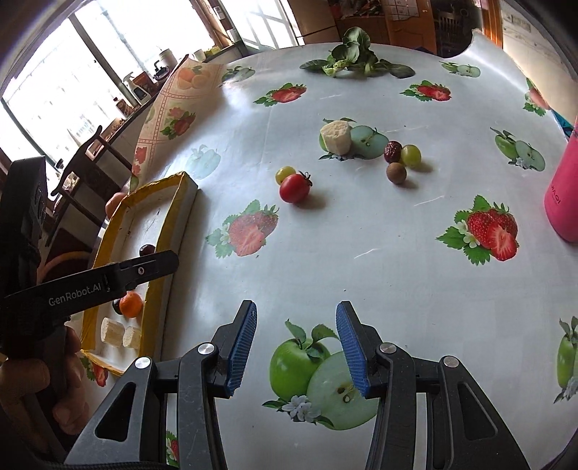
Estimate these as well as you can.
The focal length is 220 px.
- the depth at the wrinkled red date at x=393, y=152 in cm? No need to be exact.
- Estimated at 21 cm.
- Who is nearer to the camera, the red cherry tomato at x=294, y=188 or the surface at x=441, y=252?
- The surface at x=441, y=252, by the look of it.
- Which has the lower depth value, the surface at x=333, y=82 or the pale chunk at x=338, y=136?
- the pale chunk at x=338, y=136
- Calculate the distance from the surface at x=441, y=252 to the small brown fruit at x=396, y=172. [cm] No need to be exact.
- Estimated: 9 cm.
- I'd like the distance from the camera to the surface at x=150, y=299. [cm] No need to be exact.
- 20 cm or so.
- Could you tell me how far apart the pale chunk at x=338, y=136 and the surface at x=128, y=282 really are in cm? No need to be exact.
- Somewhere around 24 cm.
